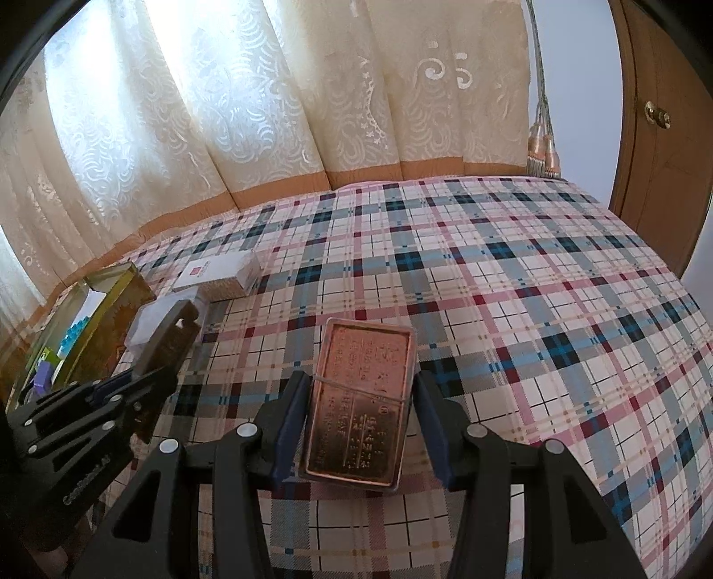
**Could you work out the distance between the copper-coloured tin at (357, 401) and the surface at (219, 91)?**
37.7 centimeters

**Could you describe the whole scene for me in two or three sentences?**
A black gripper's fingers are on either side of a reddish-brown rectangular object with raised markings, above a surface covered in plaid fabric. To the left are a small white box and an open container holding some colourful items. Pale patterned curtains hang behind, and part of a brown wooden door shows at the right.

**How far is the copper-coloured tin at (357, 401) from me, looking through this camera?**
10.7 centimeters

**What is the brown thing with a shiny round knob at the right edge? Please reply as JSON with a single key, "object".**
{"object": "door"}

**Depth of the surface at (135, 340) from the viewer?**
17.4 centimeters

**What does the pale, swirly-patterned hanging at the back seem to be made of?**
Fabric

